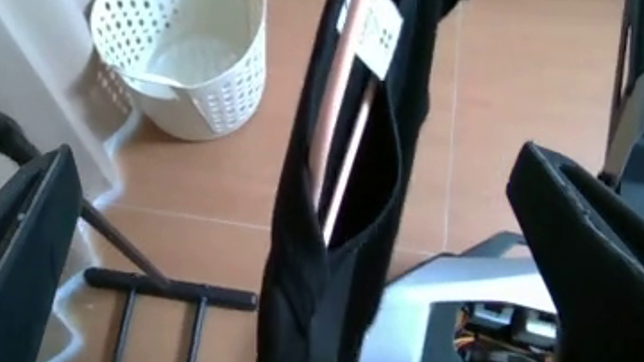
Which sits closer to the camera, the spot at (x=474, y=104) or the spot at (x=59, y=33), in this frame?
[A] the spot at (x=474, y=104)
[B] the spot at (x=59, y=33)
B
Is the spot at (x=126, y=49) farther from the camera than the spot at (x=516, y=20)?
[A] No
[B] Yes
A
Quick one: depth of the spot at (x=254, y=196)?
[A] 0.8 meters
[B] 2.6 meters
[C] 1.4 meters
C
